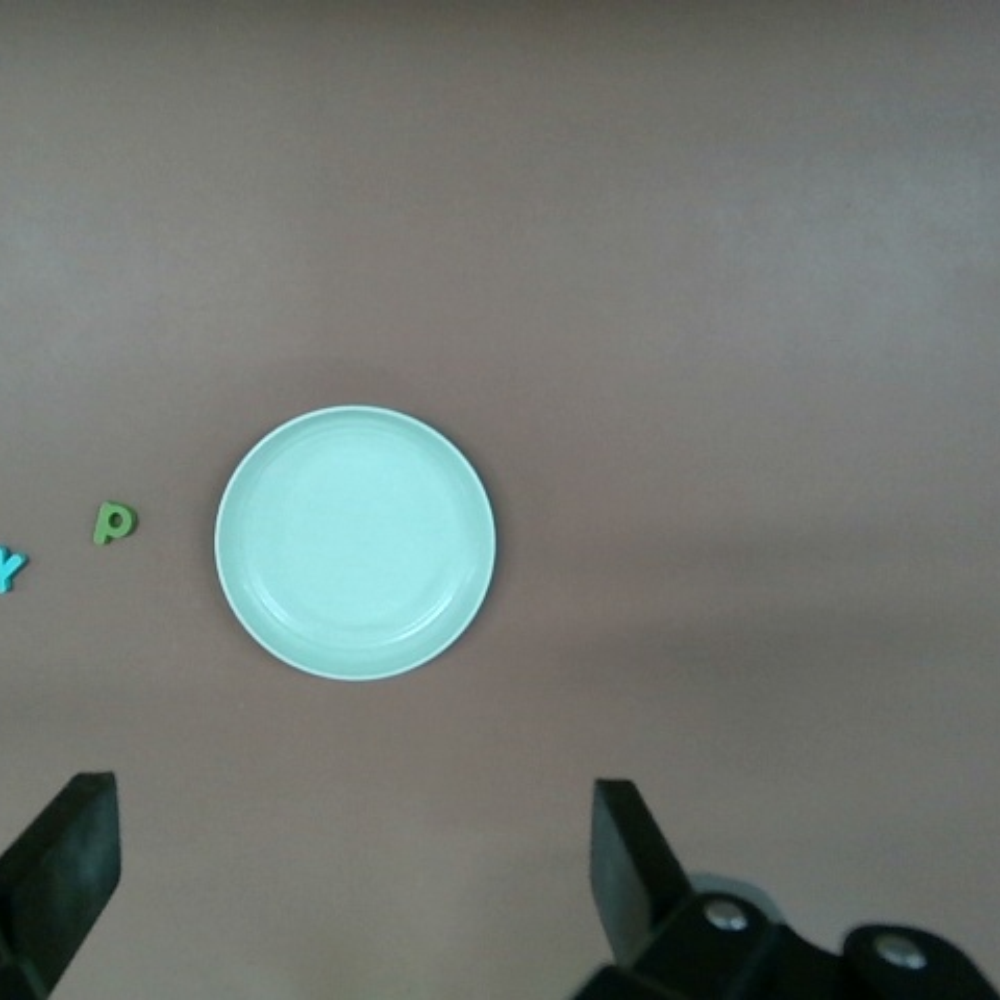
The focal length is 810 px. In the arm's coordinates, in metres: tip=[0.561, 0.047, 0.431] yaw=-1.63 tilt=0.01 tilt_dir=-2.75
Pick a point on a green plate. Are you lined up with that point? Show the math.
Green plate: at (357, 519)
Going straight down, the gripper lands at: (391, 509)
Gap right in the image ~ -0.025 m
Gap up in the image ~ -0.007 m
Image right, in the arm's axes = (cos(yaw), sin(yaw)) = (cos(-1.63), sin(-1.63)) = (-0.059, -0.998)
Image up, in the arm's axes = (-sin(yaw), cos(yaw)) = (0.998, -0.059)
Move = gap right * image right + gap up * image up = -0.025 * (-0.059, -0.998) + (-0.007) * (0.998, -0.059) = (-0.006, 0.025) m
New position = tip + move = (0.561, 0.047) + (-0.006, 0.025) = (0.555, 0.072) m
Length of the move = sqrt((-0.006)**2 + 0.025**2) = 0.026 m
Lined up (within 0.02 m)? 0.026 >= 0.02, so no
